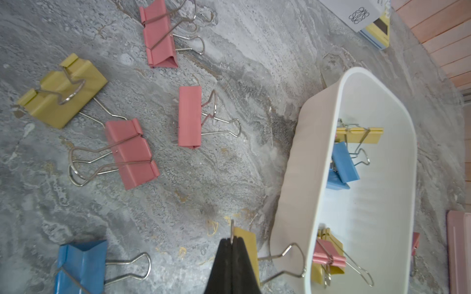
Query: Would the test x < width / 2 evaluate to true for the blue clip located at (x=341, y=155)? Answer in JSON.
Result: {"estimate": "no"}
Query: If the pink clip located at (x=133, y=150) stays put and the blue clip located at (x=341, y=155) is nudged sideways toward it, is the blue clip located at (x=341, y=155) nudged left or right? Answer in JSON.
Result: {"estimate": "left"}
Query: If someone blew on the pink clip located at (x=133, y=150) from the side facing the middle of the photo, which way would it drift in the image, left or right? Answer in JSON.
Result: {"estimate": "left"}
